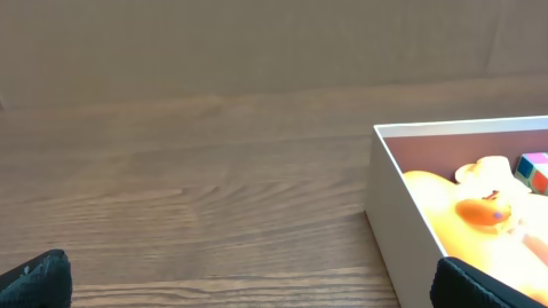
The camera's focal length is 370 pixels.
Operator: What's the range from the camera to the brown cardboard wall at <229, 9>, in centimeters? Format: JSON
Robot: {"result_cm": 54}
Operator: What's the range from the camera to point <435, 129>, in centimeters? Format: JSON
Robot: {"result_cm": 32}
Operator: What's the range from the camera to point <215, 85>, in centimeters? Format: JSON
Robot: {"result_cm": 61}
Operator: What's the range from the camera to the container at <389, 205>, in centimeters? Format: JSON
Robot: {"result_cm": 29}
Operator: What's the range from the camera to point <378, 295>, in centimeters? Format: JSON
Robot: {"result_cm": 28}
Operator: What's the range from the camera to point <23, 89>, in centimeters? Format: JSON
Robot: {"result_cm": 59}
